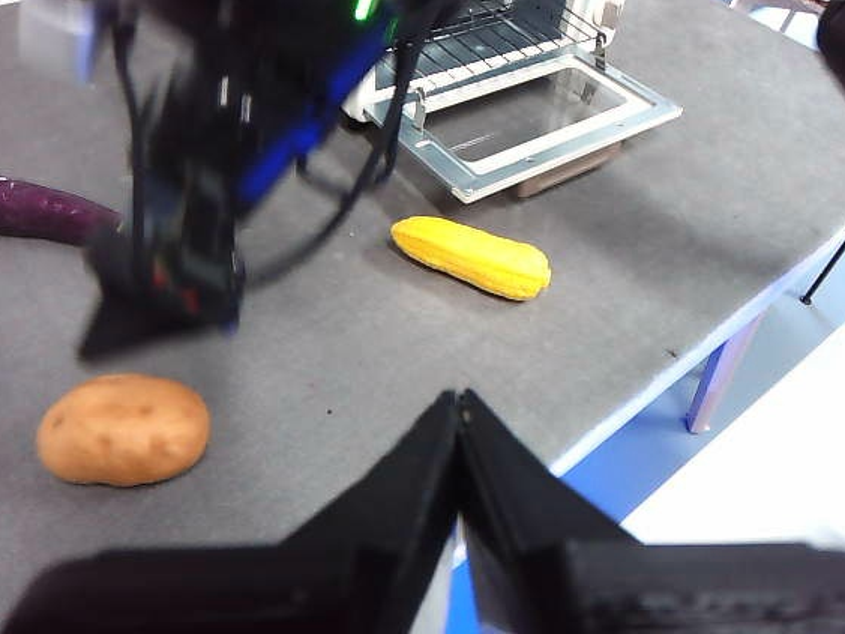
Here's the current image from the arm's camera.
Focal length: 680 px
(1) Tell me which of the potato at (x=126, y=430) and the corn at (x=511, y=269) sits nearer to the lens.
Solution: The closer one is the potato.
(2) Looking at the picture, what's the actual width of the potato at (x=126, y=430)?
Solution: Looks like 2.5 inches.
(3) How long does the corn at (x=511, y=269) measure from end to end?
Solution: My estimate is 5.2 inches.
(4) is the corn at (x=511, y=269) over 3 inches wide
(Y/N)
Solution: N
